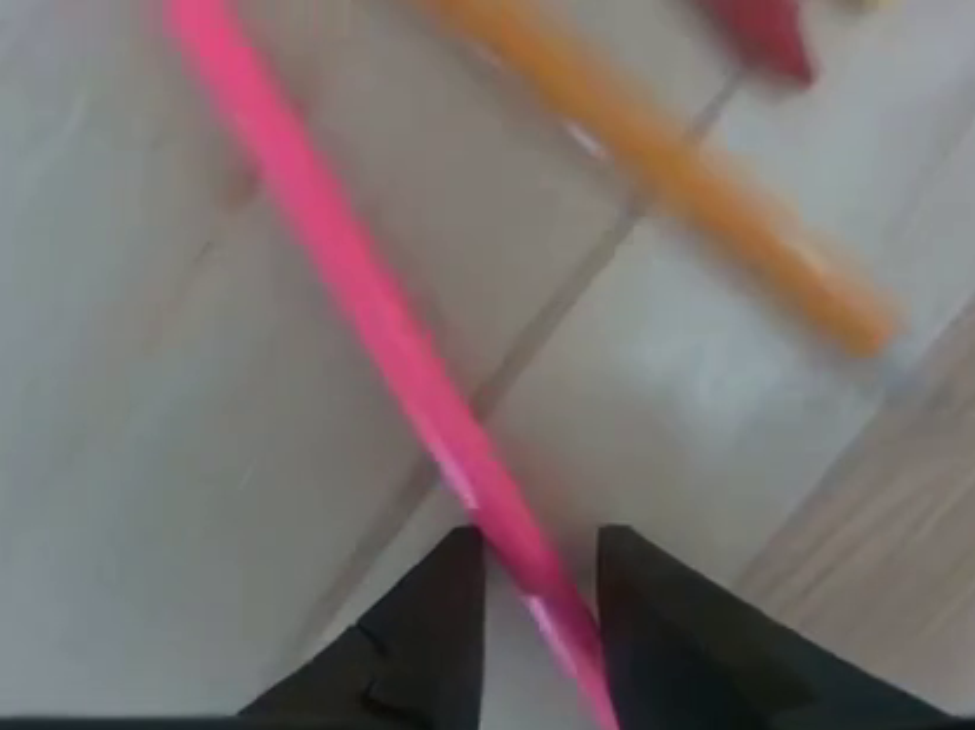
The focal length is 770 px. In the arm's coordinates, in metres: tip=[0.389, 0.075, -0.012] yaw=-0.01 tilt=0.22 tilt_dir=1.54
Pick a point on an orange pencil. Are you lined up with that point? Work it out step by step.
Orange pencil: pixel (691, 180)
Where the gripper would land: (540, 560)
Error right in the image ≈ 0.019 m
Error up in the image ≈ 0.052 m
Image right, in the arm's axes = (cos(yaw), sin(yaw)) = (cos(-0.01), sin(-0.01)) = (1.000, -0.010)
Image up, in the arm's axes = (-sin(yaw), cos(yaw)) = (0.010, 1.000)
Move = error right × image right + error up × image up = 0.019 × (1.000, -0.010) + 0.052 × (0.010, 1.000) = (0.020, 0.052) m
Target = tip + move = (0.389, 0.075) + (0.020, 0.052) = (0.409, 0.127) m
Length of the move = √(0.020² + 0.052²) = 0.056 m
Lined up (within 0.02 m)? 0.056 ≥ 0.02, so no
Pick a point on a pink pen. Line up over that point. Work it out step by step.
Pink pen: pixel (246, 95)
Where the gripper would land: (540, 560)
Error right in the image ≈ -0.039 m
Error up in the image ≈ 0.063 m
Image right, in the arm's axes = (cos(yaw), sin(yaw)) = (cos(-0.01), sin(-0.01)) = (1.000, -0.010)
Image up, in the arm's axes = (-sin(yaw), cos(yaw)) = (0.010, 1.000)
Move = error right × image right + error up × image up = -0.039 × (1.000, -0.010) + 0.063 × (0.010, 1.000) = (-0.038, 0.063) m
Target = tip + move = (0.389, 0.075) + (-0.038, 0.063) = (0.351, 0.138) m
Length of the move = √((-0.038)² + 0.063²) = 0.074 m
Lined up before the move (within 0.02 m)? 0.074 ≥ 0.02, so no
